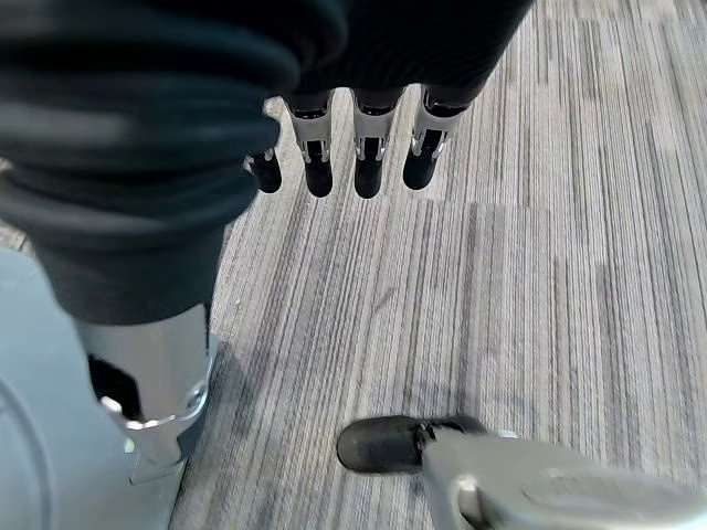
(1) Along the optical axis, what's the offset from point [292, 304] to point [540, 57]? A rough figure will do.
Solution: I'd say 13 cm.
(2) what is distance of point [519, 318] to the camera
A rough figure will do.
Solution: Roughly 52 cm from the viewpoint.
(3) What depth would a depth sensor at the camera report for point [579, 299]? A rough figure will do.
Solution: About 52 cm from the camera.
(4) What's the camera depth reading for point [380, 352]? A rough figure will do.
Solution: Estimated at 52 cm.
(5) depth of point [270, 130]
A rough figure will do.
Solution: Around 6 cm.
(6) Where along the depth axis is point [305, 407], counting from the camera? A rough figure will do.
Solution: Somewhere near 50 cm.
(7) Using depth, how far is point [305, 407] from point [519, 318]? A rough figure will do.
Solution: About 34 cm.
